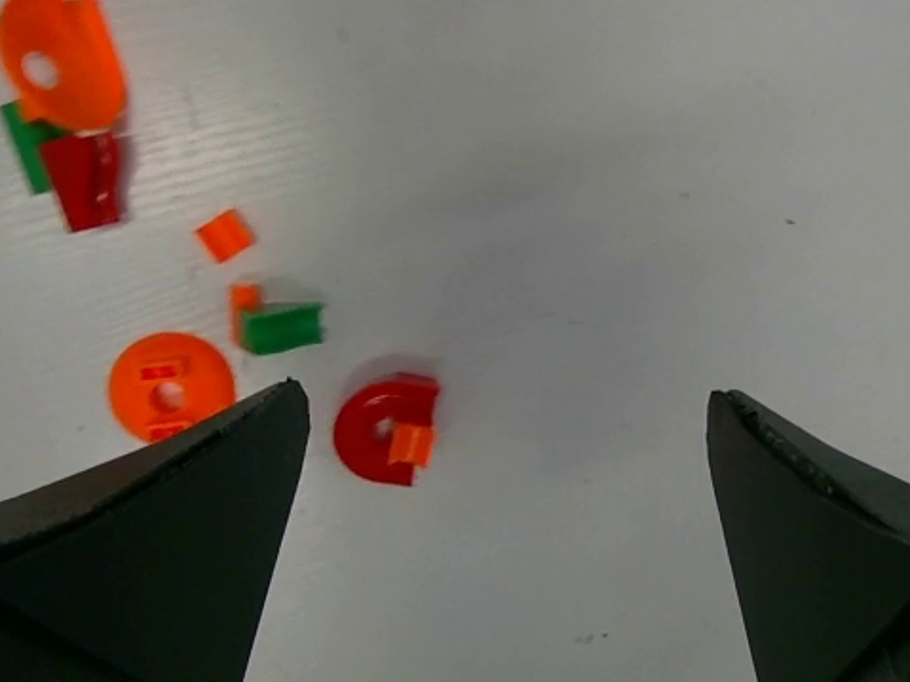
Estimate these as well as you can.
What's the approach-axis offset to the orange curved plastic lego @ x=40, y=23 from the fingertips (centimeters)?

15.2 cm

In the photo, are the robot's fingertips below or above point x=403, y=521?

Above

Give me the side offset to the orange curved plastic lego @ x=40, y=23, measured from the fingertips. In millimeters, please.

Left: 165 mm

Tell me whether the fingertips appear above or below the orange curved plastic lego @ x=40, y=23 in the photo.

Below

